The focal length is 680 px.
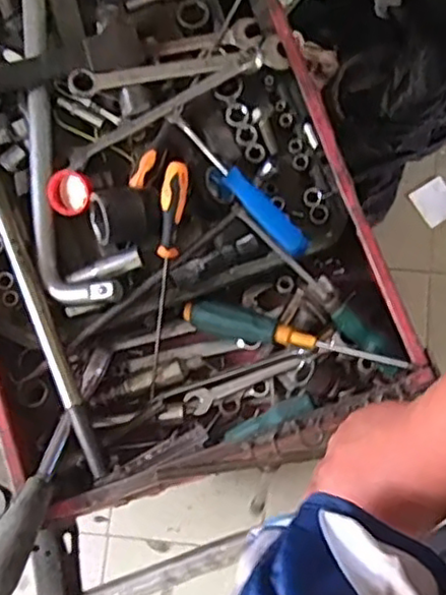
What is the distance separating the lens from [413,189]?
1498 mm

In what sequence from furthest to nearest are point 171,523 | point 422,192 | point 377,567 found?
1. point 422,192
2. point 171,523
3. point 377,567

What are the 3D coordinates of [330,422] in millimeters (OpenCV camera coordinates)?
(94, 109, 588)

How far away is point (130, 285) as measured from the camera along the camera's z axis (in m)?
0.67

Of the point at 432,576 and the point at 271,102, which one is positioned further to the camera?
the point at 271,102

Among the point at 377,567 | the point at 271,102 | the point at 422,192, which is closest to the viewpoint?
the point at 377,567

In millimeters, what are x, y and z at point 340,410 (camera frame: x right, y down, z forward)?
(104, 99, 594)

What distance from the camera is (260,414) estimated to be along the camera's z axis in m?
0.66

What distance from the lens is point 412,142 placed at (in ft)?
4.75

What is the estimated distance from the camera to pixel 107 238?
651mm

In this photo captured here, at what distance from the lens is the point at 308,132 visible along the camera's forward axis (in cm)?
67.3

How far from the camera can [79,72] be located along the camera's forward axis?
675mm

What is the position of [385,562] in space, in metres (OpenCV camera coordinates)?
(0.089, 0.145, 0.364)

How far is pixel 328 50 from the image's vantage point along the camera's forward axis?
1.51 m

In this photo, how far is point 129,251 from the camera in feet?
2.16

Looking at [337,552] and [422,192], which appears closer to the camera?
[337,552]

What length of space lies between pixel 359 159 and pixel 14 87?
0.93 metres

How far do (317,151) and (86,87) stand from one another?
234 mm

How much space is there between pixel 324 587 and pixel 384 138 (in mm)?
1226

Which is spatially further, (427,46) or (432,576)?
(427,46)

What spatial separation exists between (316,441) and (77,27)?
0.48m

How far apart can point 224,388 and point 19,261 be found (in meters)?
0.23

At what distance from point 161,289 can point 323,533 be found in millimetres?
313
